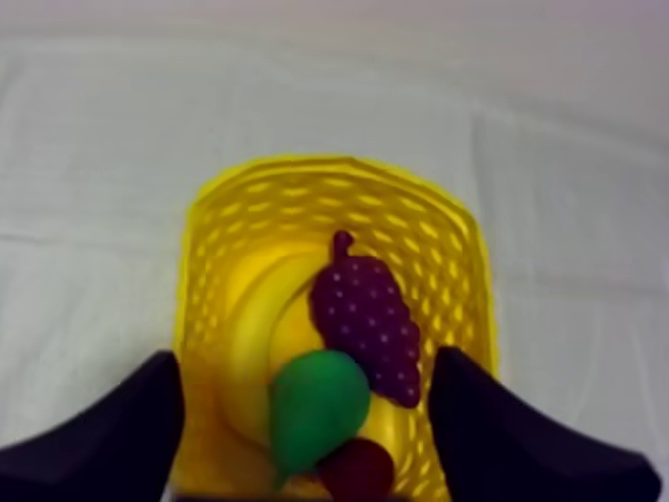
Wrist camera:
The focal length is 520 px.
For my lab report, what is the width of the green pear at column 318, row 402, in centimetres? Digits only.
5.8
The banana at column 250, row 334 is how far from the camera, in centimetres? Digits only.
34.8
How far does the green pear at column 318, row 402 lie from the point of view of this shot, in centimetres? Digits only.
29.6
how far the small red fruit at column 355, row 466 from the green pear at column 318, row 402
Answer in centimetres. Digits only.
4.8
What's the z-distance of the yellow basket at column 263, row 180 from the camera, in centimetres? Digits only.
30.1
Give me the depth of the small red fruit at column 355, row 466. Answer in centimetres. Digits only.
29.8
